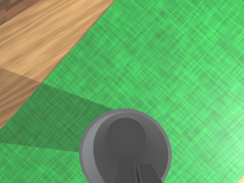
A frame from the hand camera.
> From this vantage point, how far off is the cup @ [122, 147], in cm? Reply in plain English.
Along the camera's viewing axis, the cup @ [122, 147] is 26 centimetres out.
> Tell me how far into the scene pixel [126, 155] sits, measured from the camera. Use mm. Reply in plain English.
In this image, the depth of pixel [126, 155] is roughly 260 millimetres.
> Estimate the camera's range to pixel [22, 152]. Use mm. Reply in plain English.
In this image, the depth of pixel [22, 152] is roughly 268 millimetres.
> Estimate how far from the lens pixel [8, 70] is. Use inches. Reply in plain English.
In this image, the depth of pixel [8, 70] is roughly 11 inches.
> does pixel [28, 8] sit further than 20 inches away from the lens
No
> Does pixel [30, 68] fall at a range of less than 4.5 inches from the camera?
No
